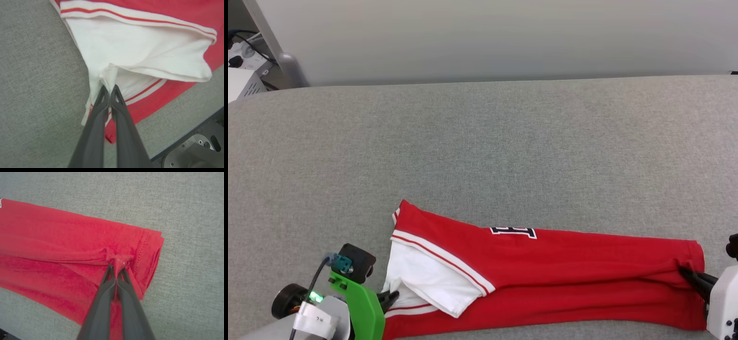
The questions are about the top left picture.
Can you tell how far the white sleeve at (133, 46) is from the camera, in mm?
Around 123 mm.
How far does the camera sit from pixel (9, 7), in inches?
Around 4 in.
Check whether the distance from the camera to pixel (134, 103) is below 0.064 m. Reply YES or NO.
NO.
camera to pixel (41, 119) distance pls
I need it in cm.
Around 12 cm.
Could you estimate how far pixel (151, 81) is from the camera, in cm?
Around 13 cm.
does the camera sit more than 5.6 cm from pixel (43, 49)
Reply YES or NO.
YES.
